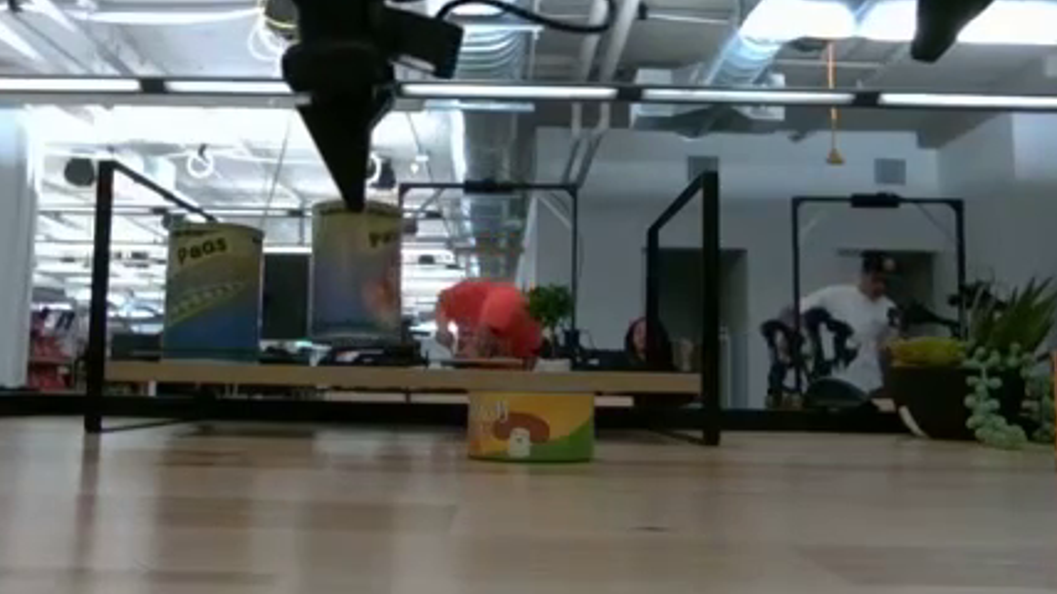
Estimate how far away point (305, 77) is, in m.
0.463
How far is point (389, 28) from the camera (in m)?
0.528
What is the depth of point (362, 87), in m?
0.524
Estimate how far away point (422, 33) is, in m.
0.532
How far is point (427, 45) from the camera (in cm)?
53.4
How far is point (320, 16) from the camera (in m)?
0.523
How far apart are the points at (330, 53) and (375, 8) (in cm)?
8.2
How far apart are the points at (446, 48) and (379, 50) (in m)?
0.081
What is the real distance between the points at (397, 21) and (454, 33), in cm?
3.8
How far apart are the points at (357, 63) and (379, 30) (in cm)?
7.2
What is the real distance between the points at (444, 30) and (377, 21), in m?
0.044
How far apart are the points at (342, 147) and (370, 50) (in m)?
0.097
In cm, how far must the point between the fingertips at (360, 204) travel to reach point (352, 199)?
0.8
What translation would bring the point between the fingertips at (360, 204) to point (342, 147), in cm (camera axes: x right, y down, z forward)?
-0.8, -3.6, -2.0
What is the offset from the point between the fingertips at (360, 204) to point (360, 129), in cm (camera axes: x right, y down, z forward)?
0.4, -4.7, -2.2
